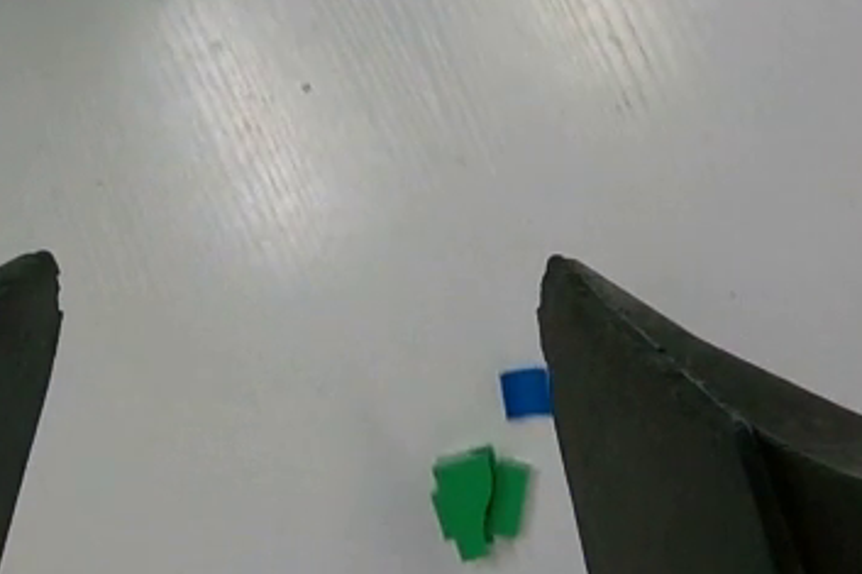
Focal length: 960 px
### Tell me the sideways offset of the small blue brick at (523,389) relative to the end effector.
Best guess: 7.0 centimeters to the right.

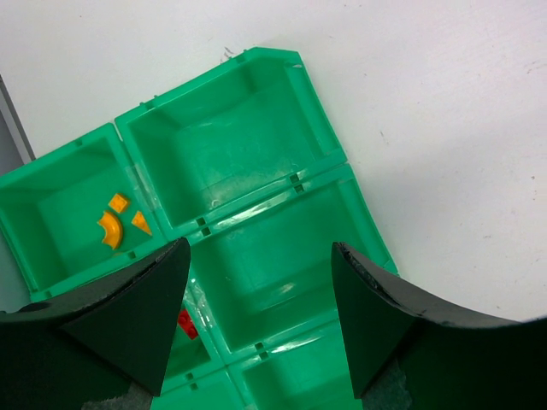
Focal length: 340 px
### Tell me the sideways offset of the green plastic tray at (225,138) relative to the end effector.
Best guess: 4.8 centimeters to the left.

